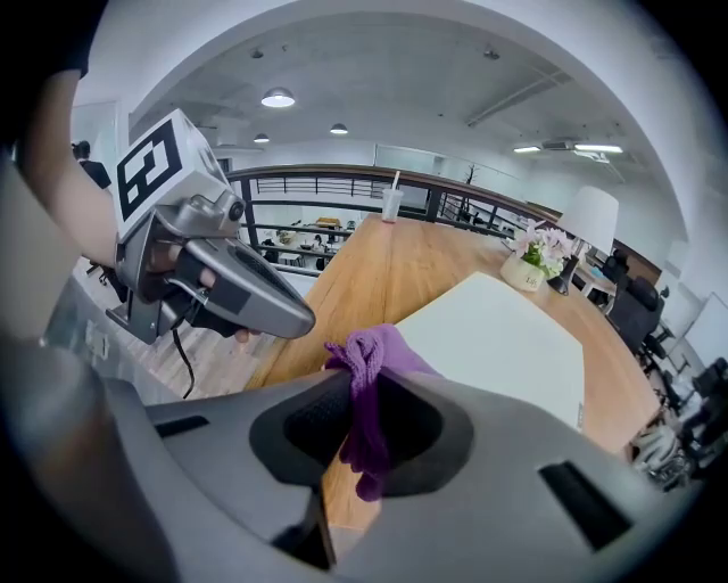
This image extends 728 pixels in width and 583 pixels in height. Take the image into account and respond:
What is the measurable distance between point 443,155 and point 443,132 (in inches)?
28.45

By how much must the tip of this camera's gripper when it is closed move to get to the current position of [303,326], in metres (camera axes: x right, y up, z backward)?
(-0.042, 0.021, -0.020)

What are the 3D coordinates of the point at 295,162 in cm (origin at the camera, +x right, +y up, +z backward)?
(-247.0, 421.3, -493.0)

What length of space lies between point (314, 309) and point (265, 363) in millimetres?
117

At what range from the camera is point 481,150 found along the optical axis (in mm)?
3914

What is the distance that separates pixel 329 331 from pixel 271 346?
84mm

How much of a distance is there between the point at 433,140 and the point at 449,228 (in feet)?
17.932

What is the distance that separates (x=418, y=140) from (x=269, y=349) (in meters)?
6.246

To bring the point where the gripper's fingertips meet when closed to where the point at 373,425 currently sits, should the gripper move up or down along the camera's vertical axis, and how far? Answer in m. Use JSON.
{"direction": "down", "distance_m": 0.040}

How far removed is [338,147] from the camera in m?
4.678

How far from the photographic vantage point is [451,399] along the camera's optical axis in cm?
6.2

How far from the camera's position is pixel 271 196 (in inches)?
226.01

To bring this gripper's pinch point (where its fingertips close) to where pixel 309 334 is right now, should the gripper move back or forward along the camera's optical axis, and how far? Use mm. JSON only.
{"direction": "forward", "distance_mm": 130}

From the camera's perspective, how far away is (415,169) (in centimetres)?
523.6

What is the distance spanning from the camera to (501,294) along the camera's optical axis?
255 mm

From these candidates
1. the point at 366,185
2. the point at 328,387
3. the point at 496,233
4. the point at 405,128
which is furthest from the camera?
the point at 366,185

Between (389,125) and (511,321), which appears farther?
(389,125)

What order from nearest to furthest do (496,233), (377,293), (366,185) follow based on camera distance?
(377,293), (496,233), (366,185)

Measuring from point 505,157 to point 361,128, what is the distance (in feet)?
15.289

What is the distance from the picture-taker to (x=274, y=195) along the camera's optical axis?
5712 millimetres

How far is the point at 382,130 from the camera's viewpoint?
412.8cm

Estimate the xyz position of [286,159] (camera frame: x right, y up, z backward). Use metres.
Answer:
(-2.794, 4.308, -4.849)

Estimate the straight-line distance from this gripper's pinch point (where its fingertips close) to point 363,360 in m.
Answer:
0.010

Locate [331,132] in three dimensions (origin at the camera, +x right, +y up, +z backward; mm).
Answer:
(-1109, 4769, -4294)

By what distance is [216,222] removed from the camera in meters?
0.109

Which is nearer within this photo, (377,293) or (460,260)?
(377,293)

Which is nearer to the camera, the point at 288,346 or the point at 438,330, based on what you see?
the point at 438,330
